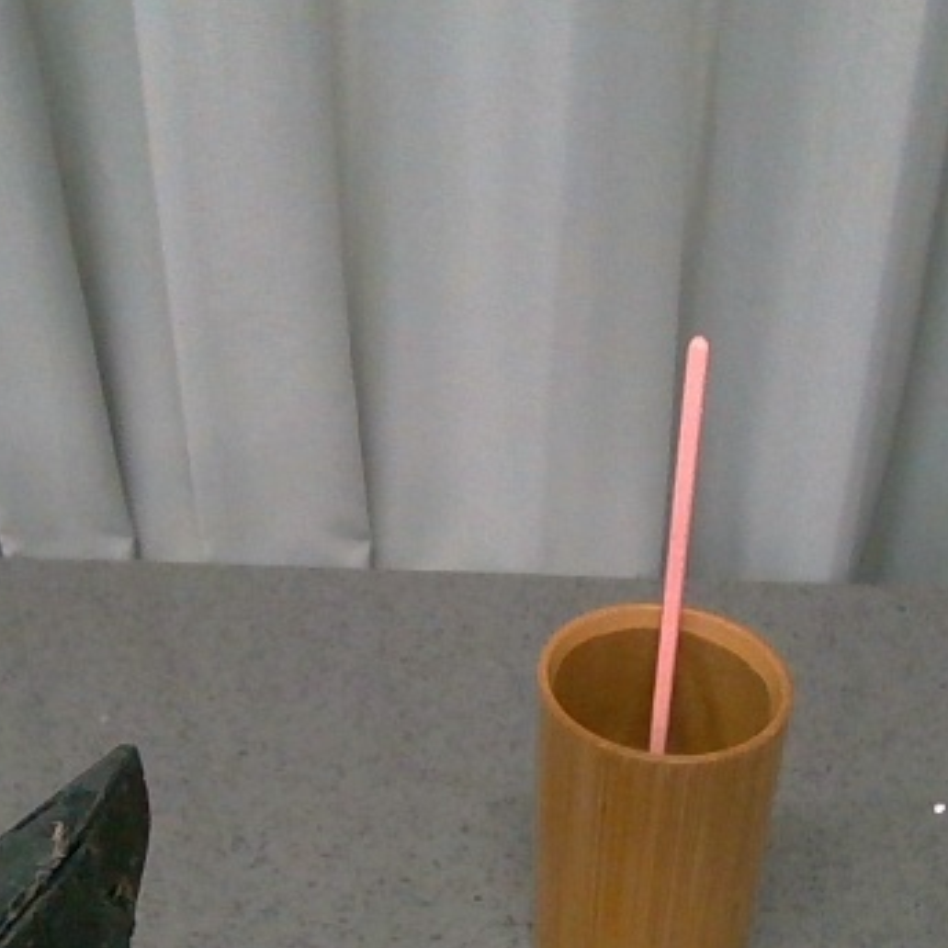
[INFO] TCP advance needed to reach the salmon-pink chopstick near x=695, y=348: 28.4 centimeters.
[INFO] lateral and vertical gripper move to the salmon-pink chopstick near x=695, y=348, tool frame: 6.4 centimeters to the right, 6.6 centimeters down.
